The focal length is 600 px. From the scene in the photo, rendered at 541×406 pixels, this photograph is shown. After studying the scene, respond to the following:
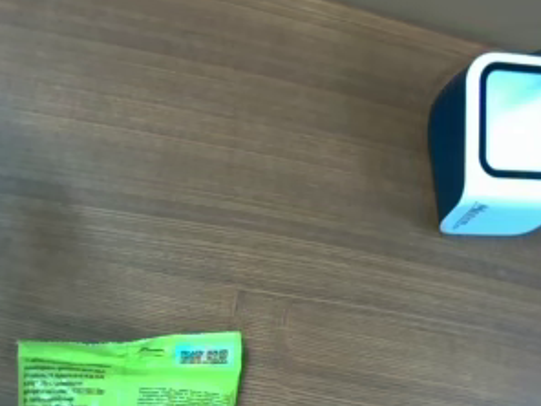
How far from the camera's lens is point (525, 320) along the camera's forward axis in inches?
18.68

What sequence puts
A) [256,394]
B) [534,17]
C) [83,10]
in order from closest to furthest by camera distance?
[256,394]
[83,10]
[534,17]

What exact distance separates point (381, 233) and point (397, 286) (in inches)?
1.71

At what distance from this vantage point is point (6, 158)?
1.383 feet

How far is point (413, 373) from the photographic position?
435mm

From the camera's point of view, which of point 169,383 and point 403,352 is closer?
point 169,383

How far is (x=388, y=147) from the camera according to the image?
0.506 metres

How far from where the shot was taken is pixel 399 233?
1.565ft

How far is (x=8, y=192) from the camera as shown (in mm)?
412

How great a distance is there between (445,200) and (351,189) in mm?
73

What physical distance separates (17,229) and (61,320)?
0.073m

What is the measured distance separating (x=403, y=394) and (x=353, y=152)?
0.193 metres

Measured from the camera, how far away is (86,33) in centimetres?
47.7

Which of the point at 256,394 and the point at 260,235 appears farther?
the point at 260,235

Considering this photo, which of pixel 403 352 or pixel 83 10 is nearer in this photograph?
pixel 403 352

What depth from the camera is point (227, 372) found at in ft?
1.253

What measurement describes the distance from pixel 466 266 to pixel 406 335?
81mm

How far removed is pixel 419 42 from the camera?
0.558 meters

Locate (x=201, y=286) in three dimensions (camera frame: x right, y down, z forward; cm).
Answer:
(-4.9, 6.0, 42.1)

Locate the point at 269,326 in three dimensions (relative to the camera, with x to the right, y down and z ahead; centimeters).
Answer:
(-0.1, 8.8, 42.2)

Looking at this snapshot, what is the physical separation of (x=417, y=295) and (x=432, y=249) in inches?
1.63

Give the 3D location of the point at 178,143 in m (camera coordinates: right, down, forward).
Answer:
(-0.072, -0.046, 0.460)

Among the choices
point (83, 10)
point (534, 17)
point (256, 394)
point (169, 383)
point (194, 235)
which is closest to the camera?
point (169, 383)
